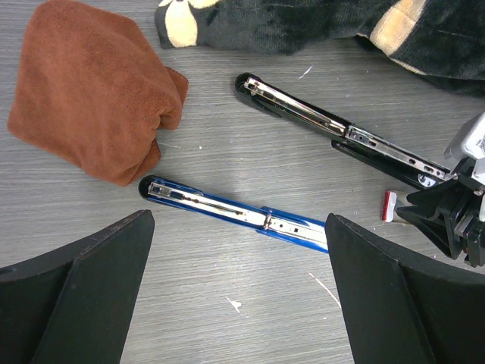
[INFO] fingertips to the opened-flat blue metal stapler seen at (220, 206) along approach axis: 103 mm.
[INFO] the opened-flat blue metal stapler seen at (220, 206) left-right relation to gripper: Left.
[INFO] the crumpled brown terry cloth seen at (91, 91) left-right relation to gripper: Left.
